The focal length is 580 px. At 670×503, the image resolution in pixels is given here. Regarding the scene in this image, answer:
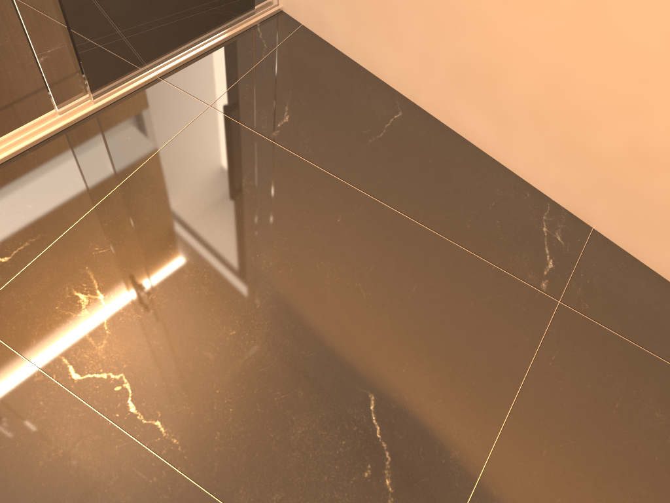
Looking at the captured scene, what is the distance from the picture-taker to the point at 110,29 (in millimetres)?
1815

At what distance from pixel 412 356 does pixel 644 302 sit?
774mm

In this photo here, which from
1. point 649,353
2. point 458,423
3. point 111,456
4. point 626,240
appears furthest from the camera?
point 626,240

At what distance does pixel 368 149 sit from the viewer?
79.2 inches

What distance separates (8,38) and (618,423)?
7.79ft

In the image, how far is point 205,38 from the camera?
2.16m

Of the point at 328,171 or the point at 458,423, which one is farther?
the point at 328,171

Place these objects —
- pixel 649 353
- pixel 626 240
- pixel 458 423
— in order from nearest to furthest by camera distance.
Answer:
pixel 458 423 < pixel 649 353 < pixel 626 240

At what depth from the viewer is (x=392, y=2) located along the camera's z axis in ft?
6.41

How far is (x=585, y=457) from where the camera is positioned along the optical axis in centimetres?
151

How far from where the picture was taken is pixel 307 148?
198cm

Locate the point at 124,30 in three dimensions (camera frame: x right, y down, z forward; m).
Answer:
(-0.67, -0.71, 1.86)

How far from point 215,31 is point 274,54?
23 cm

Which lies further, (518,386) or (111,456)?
(518,386)

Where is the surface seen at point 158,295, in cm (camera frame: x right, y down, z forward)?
(-50, 12, 163)

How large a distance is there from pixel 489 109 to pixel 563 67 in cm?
31

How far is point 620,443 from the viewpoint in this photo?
5.07ft

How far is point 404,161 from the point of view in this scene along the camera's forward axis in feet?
6.56

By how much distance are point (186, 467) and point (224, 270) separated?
0.55 m

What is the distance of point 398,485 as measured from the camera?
1426 mm

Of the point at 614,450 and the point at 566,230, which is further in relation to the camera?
the point at 566,230

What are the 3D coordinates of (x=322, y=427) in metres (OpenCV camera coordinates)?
(-0.03, 0.45, 1.48)

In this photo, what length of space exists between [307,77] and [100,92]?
2.39ft
